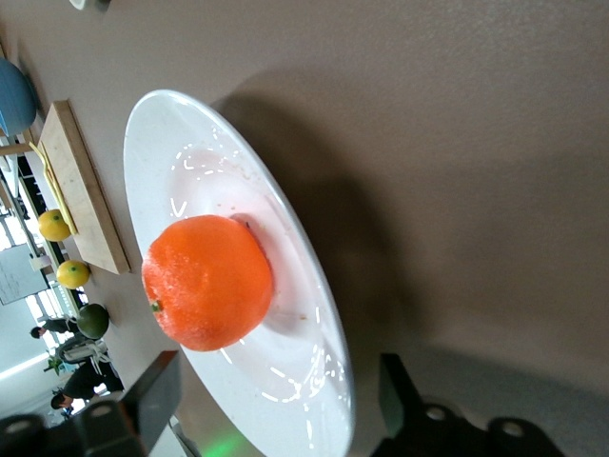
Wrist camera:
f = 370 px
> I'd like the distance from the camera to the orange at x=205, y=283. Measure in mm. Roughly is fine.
172
